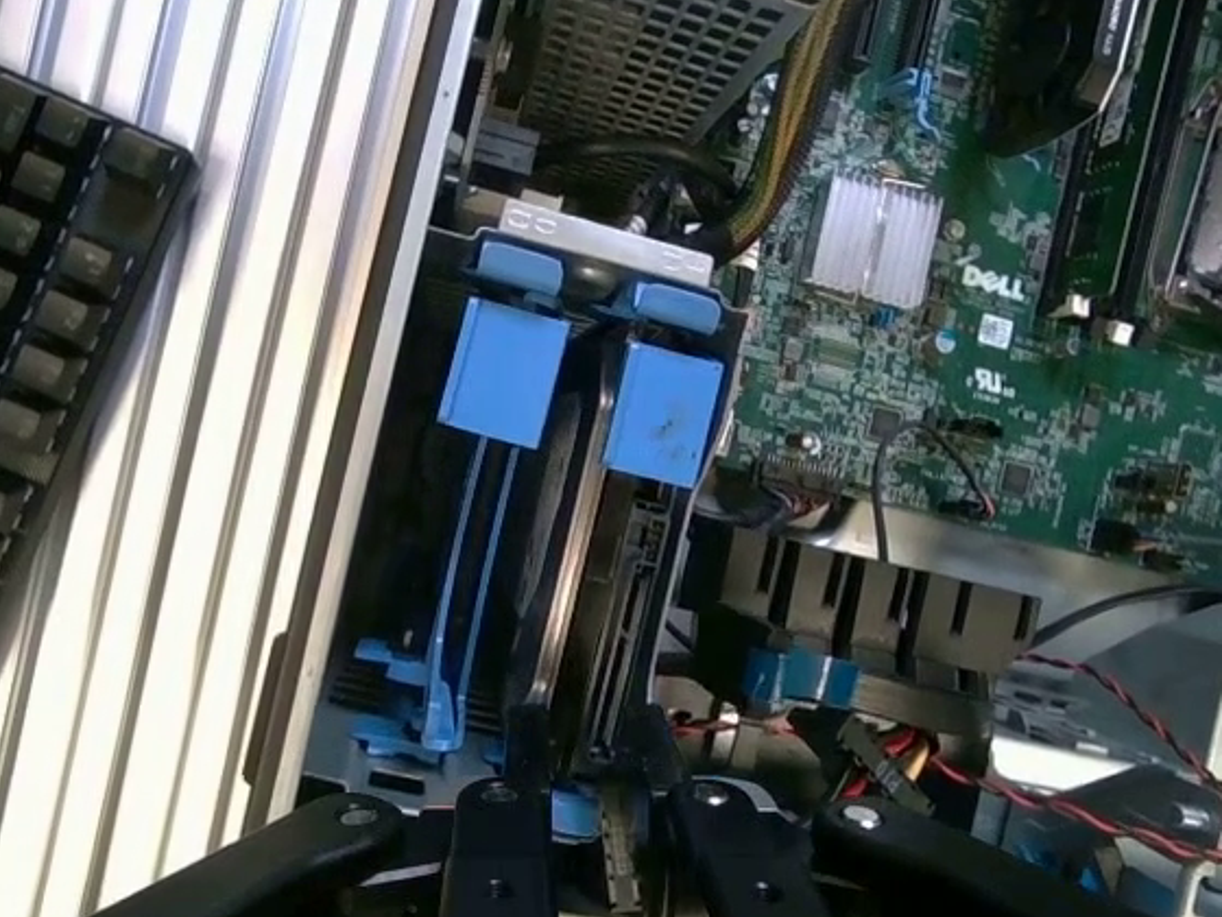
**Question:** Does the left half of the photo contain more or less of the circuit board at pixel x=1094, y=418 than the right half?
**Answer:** less

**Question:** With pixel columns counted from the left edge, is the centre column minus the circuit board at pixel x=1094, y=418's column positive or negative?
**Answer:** negative

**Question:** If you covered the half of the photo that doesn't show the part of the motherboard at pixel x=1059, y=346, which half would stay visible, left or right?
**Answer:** right

